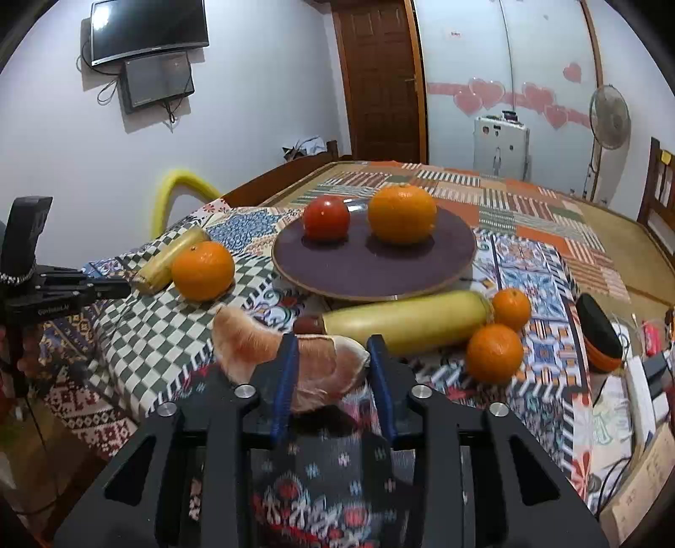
What's the range from the camera to the point at <255, 498>? No need to be exact. Use a full sentence.

From the viewpoint of this photo, the point at <255, 498> is 9 cm away.

Is the point at <549, 267> at a shallower depth than the point at <244, 115>?

yes

Now determine: the point at <395, 306> or the point at <365, 245>, which is farther from the camera? Use a full sentence.

Of the two, the point at <395, 306> and the point at <365, 245>, the farther is the point at <365, 245>.

How long would a straight line from the point at <471, 259> to the point at <255, 498> be? No need to be exact. Use a full sentence.

The segment joining the point at <471, 259> and the point at <255, 498> has a length of 22 cm.

Which is nearest the camera out of the point at <131, 195> and the point at <471, 259>? Use a full sentence.

Between the point at <131, 195> and the point at <471, 259>, the one closer to the camera is the point at <471, 259>.

How distant is the point at <549, 267> from the point at <244, 115>? No need to be exact. Use a full sentence.

From the point at <244, 115> to the point at <549, 267> it is 184 cm.

